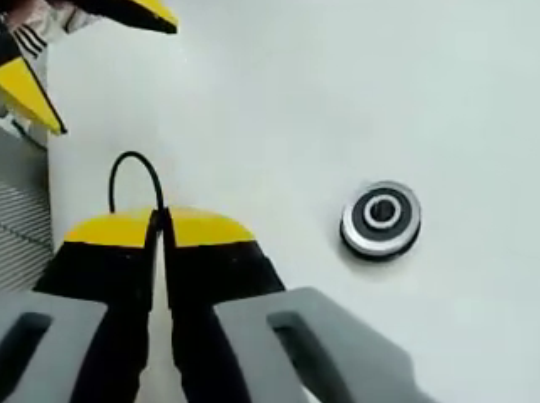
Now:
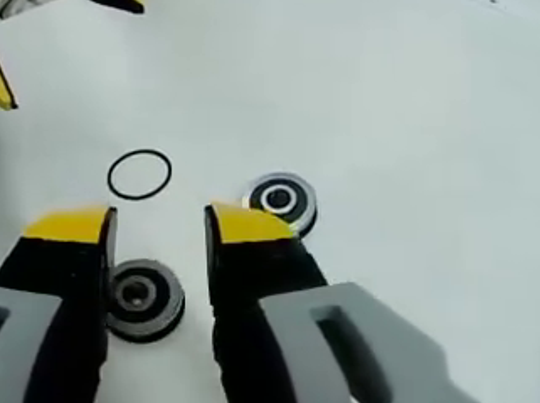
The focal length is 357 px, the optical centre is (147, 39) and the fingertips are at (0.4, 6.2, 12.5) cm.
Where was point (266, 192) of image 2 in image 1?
[370, 204]
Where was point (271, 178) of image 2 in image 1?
[374, 188]
